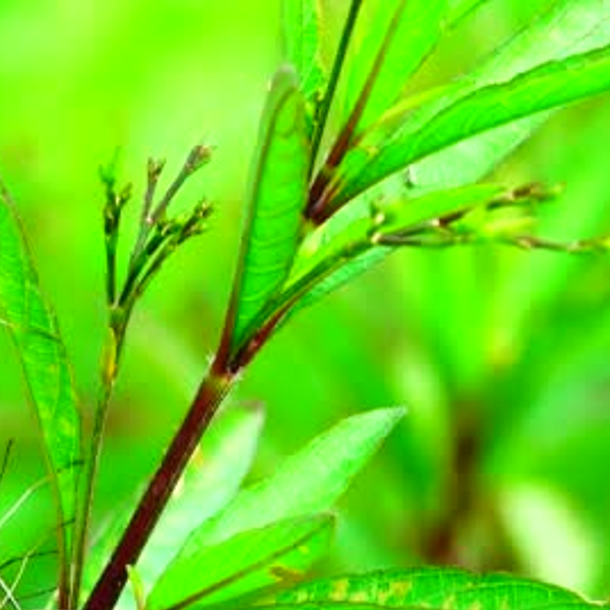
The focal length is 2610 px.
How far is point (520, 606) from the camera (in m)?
0.326
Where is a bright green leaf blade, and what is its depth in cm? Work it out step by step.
Pixel: (271, 205)
Edges: (240, 349), (292, 71)
Span in the image = √((292 - 240)² + (349 - 71)²) = 283 px
Physical span ≈ 3.5 cm
Distance from the camera = focal length × physical span / span in the image = 2610 × 3.5 / 283 = 32.3 cm
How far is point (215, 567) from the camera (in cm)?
33.2
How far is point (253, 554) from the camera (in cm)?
32.8
